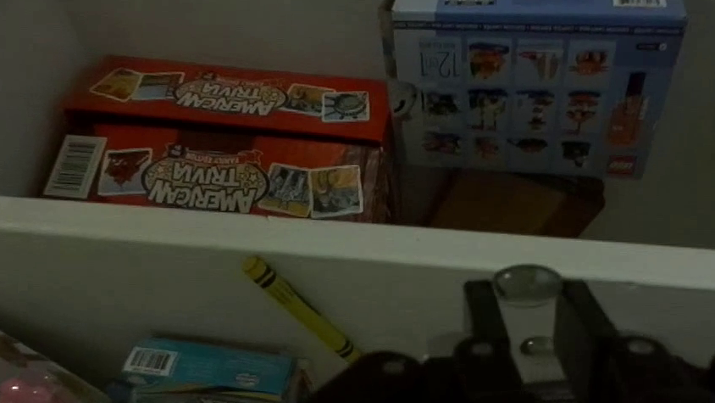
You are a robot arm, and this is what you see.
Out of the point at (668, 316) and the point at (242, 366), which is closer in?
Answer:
The point at (668, 316)
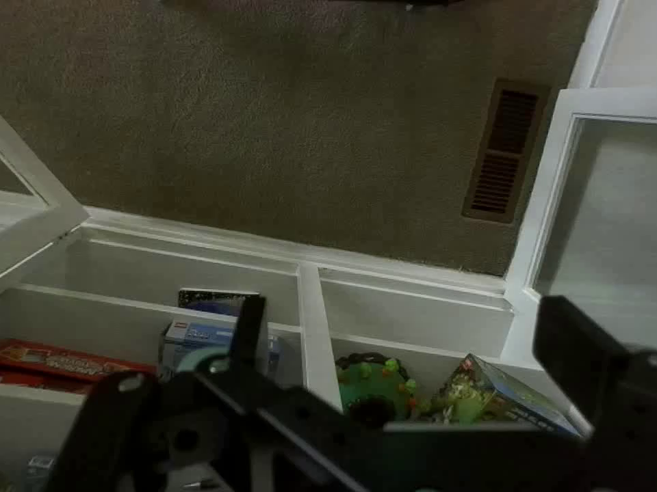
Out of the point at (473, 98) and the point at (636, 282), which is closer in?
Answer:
The point at (636, 282)
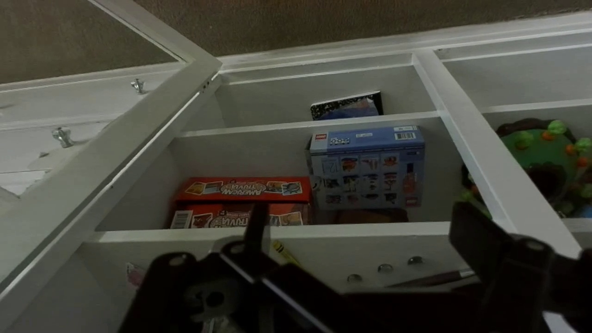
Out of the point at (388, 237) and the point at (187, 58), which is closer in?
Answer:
The point at (388, 237)
